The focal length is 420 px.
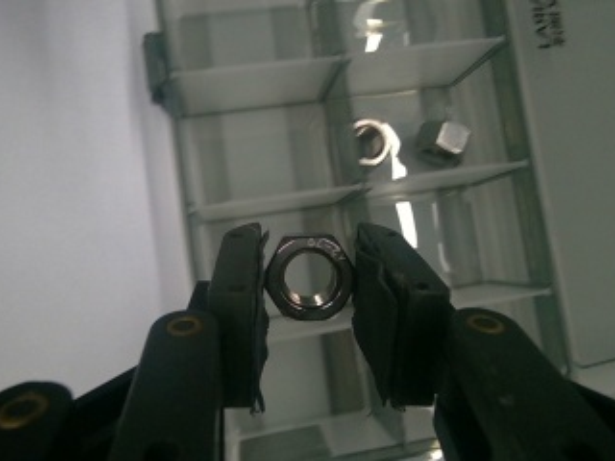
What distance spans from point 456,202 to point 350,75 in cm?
7.8

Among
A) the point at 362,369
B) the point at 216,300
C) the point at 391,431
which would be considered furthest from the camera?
the point at 362,369

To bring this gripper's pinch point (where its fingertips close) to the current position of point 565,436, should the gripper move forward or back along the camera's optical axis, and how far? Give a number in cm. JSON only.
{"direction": "back", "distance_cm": 6.4}

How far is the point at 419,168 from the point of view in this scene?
201mm

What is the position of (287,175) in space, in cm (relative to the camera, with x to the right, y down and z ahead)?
(-1.0, -2.5, 19.1)

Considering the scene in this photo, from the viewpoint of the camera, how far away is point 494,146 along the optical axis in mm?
207

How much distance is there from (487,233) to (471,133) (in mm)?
48

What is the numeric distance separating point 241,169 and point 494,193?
120 mm

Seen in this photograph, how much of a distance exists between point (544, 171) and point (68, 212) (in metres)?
0.22

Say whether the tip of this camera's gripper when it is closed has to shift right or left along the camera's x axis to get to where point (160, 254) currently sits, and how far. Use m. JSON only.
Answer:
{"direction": "left", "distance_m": 0.064}

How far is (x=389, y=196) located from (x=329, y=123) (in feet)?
0.14

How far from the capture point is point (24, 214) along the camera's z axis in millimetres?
171

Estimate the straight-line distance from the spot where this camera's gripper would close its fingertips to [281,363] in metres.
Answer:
0.09

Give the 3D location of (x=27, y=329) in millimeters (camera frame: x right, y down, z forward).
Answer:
(-120, 43, 169)

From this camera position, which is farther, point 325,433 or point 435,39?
point 435,39

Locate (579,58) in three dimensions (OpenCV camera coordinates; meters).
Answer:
(0.130, -0.083, 0.211)

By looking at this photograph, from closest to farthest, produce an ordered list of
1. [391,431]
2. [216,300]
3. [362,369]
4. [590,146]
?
1. [216,300]
2. [391,431]
3. [362,369]
4. [590,146]

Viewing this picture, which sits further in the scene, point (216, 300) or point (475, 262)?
point (475, 262)

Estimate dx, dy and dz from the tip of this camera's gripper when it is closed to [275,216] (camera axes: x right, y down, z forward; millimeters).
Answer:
(-14, -13, 75)

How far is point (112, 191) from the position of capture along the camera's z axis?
0.18m

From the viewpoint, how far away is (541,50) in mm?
205

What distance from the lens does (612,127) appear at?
0.21 metres

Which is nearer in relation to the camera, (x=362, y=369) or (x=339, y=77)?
(x=339, y=77)

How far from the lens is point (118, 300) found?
0.18 meters

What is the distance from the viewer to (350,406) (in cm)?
18.8

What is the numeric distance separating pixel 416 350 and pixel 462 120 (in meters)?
0.16

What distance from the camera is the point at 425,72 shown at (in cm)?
18.3
